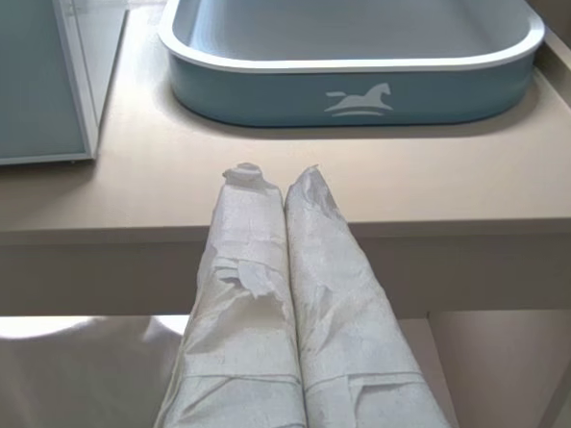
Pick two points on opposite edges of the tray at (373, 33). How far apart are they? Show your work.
Actual size ≈ 33.3 cm
Endpoints: (162, 40), (544, 29)
Size in the image = √((544 - 162)² + (40 - 29)²) = 382 px
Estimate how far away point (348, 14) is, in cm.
73.5
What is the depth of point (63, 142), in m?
0.485
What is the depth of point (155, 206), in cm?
46.8
